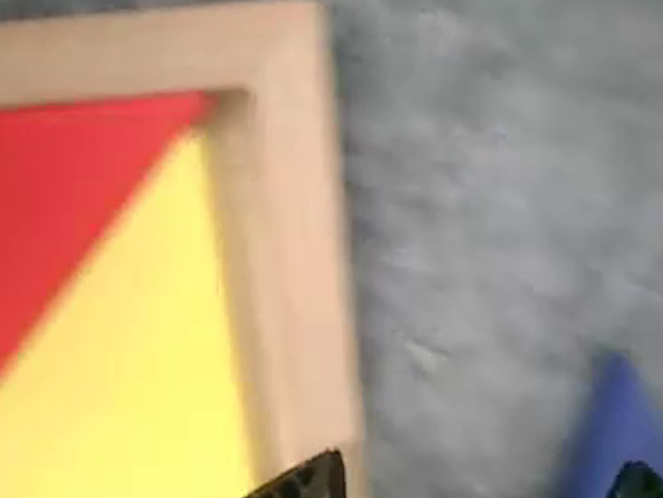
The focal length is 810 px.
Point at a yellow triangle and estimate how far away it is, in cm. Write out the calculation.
Pixel: (106, 446)
Endpoints: (54, 304), (250, 449)
Apparent size = sqrt((250 - 54)**2 + (449 - 304)**2) = 244 px
True size ~ 3.5 cm
Distance from the camera = focal length * true size / apparent size = 810 * 3.5 / 244 = 11.6 cm
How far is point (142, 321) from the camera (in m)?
0.116
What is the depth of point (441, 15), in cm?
11.0
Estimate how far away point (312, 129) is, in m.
0.108
